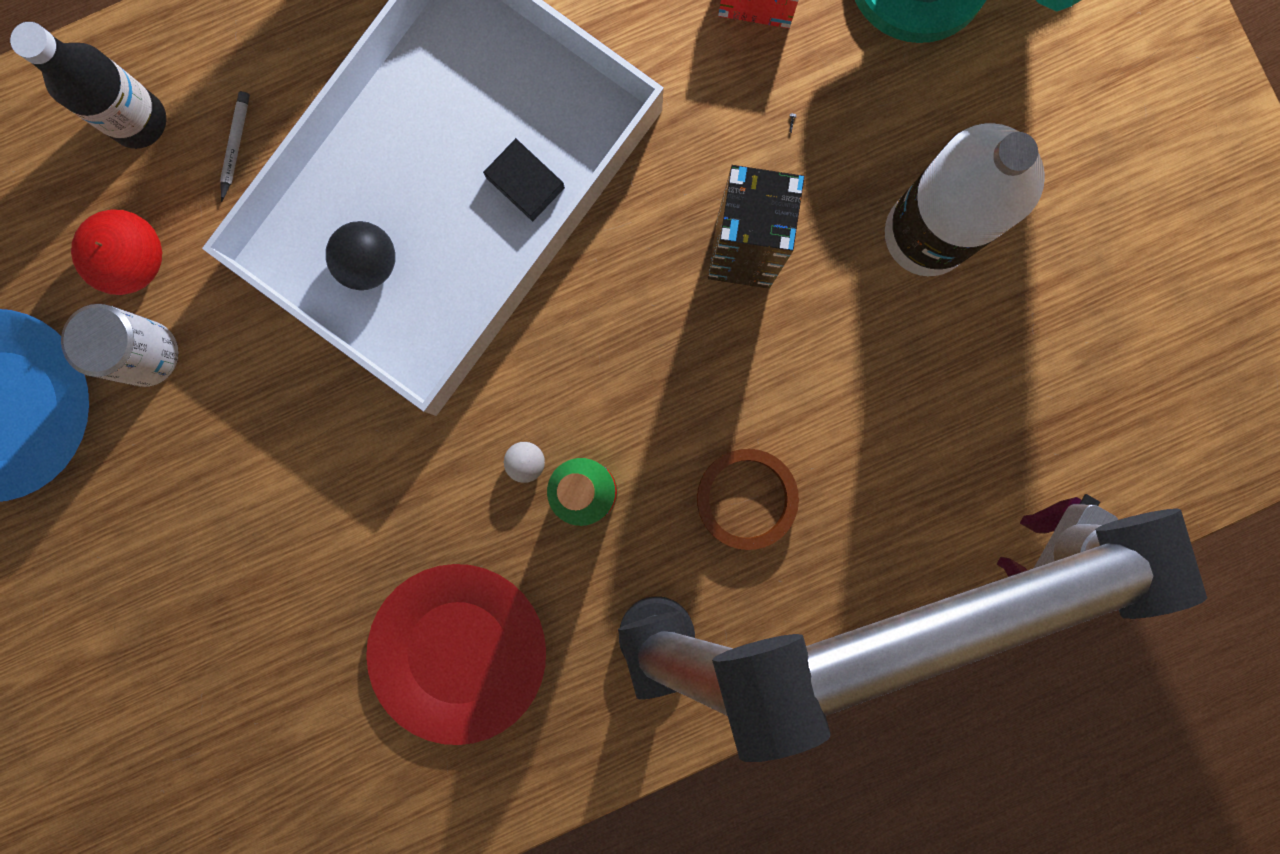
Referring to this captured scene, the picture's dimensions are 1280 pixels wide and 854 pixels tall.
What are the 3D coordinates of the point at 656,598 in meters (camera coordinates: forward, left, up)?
(1.255, -0.016, -0.165)

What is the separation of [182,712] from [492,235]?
0.560 m

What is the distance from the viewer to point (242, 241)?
1286 millimetres

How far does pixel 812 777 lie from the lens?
2149 mm

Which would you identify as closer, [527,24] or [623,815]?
[527,24]

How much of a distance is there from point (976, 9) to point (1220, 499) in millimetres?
539

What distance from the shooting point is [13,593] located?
4.219ft

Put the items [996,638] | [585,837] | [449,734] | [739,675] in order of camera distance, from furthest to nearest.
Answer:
1. [585,837]
2. [449,734]
3. [996,638]
4. [739,675]

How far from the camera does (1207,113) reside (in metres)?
1.308

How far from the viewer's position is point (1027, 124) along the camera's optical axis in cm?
130.8

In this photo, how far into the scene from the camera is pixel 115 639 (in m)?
1.284

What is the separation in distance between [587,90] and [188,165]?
1.334 feet

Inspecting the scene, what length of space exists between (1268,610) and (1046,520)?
1264mm

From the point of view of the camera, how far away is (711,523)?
1.265 m

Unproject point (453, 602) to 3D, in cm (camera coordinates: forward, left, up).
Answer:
(128.1, 18.3, -17.2)

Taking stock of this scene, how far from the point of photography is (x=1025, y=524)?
117.2 cm

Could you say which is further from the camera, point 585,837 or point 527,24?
point 585,837
